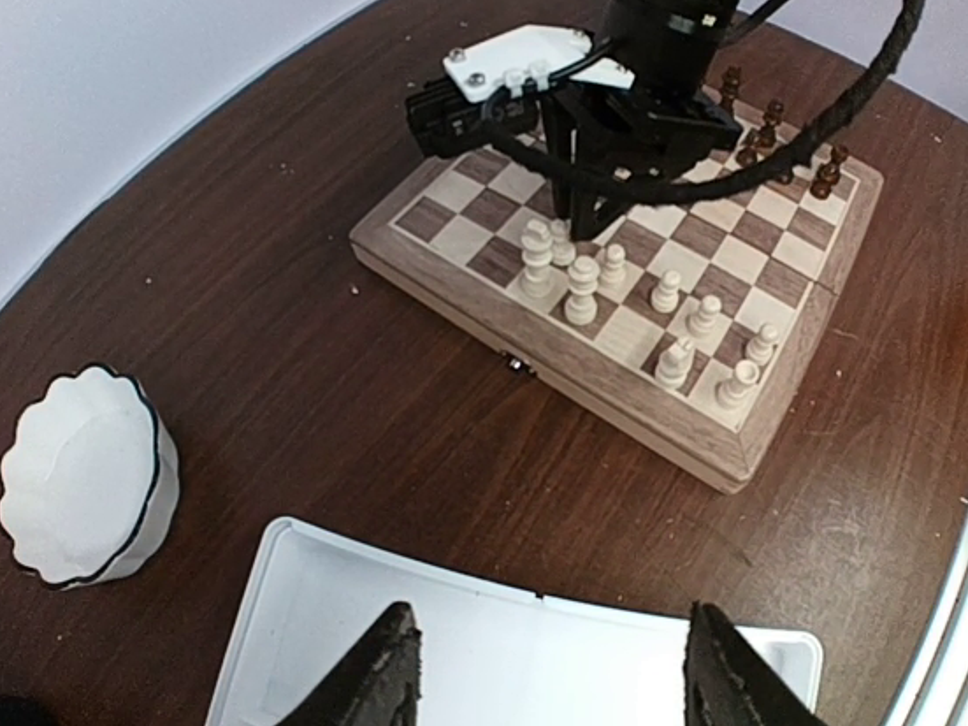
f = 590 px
The displacement from the fingertips to the smooth white plastic tray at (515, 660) in the end-effector frame is 1.8 cm left, 17.0 cm down and 10.7 cm forward.
The sideways correction needed to align the end effector with the white bowl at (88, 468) is 30.1 cm left.
Depth-wise, along the approach, the checked wooden board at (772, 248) lies in front of the fingers by 29.0 cm.
The axial distance from the jaws to the white bowl is 16.8 cm.
The side-to-side move that centers the gripper on the checked wooden board is 14.1 cm right.
